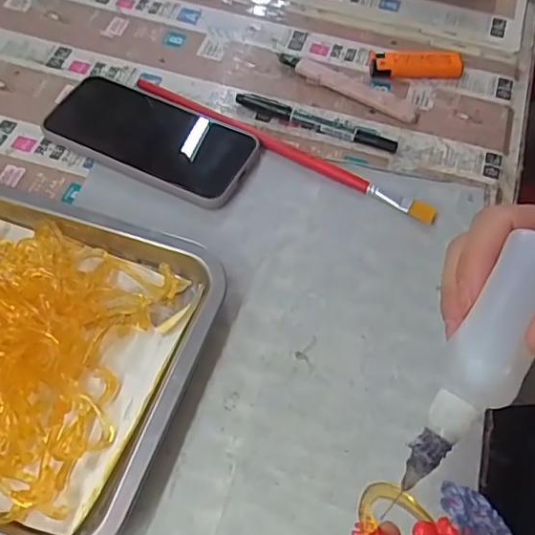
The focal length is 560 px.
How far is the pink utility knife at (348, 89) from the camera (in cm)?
48.1
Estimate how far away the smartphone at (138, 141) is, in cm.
44.4
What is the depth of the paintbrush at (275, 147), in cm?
44.5
